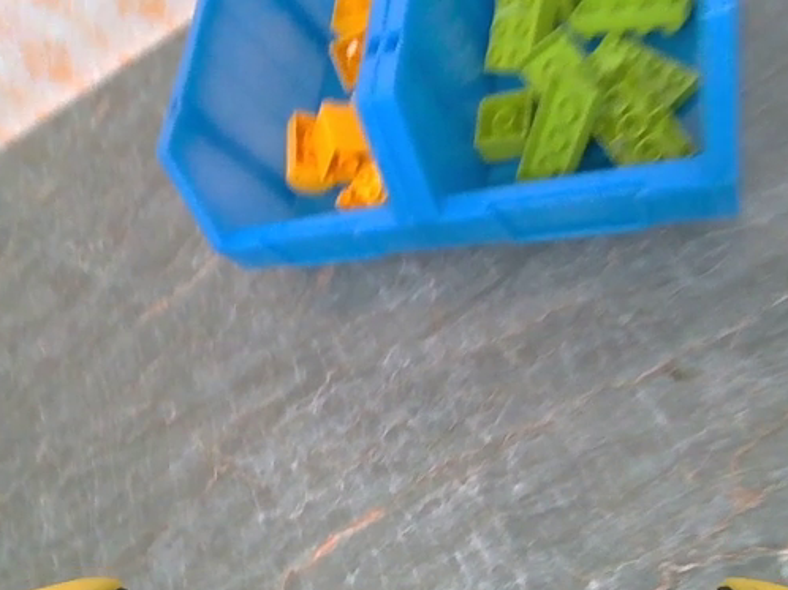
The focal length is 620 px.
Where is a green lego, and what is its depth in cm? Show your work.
Pixel: (507, 111)
Edges: (499, 160), (508, 92)
Span in pixels = √((508 - 499)² + (160 - 92)²) = 69 px
True span ≈ 3.9 cm
Distance = focal length · true span / span in pixels = 620 · 3.9 / 69 = 35.0 cm
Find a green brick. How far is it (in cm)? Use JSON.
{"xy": [507, 48], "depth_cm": 36.9}
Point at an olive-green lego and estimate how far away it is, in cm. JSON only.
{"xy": [622, 56], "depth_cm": 34.2}
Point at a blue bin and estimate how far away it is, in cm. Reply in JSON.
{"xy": [257, 64], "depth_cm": 42.4}
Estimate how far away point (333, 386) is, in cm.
39.6
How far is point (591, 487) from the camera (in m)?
0.304
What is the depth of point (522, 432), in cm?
32.8
